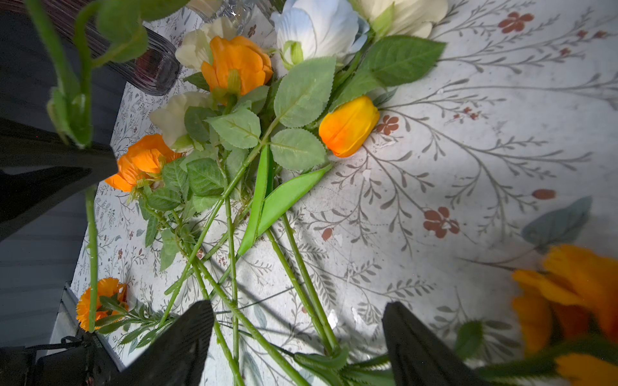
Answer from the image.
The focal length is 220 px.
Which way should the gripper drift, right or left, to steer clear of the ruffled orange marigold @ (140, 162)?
right

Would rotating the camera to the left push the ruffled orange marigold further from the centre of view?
no

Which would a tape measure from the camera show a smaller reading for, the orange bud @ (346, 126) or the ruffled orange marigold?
the orange bud

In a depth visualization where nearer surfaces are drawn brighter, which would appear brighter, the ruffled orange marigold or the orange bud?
the orange bud

